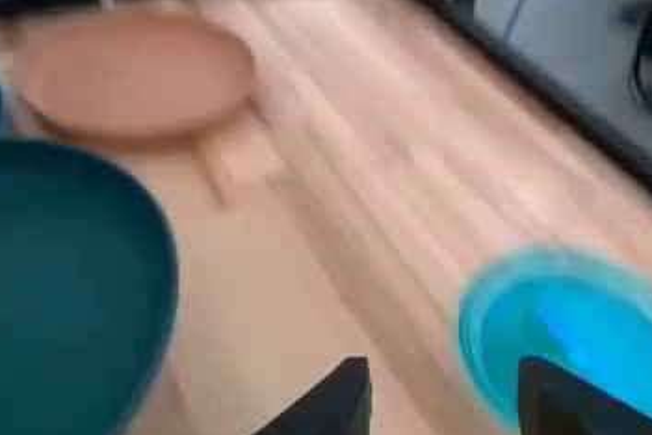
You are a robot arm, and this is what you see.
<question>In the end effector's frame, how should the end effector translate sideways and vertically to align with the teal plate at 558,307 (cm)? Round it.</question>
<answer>10 cm to the right / 10 cm down</answer>
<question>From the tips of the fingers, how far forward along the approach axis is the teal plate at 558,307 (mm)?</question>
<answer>269 mm</answer>
